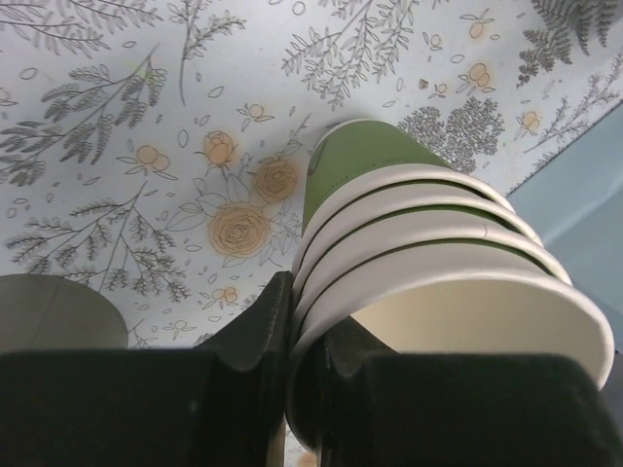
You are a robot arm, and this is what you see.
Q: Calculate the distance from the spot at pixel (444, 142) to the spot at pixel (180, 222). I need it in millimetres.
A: 179 mm.
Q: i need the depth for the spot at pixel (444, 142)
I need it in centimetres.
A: 25.4 cm.
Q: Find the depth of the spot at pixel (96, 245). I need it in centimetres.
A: 22.6 cm.
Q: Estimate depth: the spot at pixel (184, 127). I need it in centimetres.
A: 20.5 cm.
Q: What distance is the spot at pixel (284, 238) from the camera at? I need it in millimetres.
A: 259 mm.
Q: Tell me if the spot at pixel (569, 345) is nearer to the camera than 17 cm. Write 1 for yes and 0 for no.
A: 1
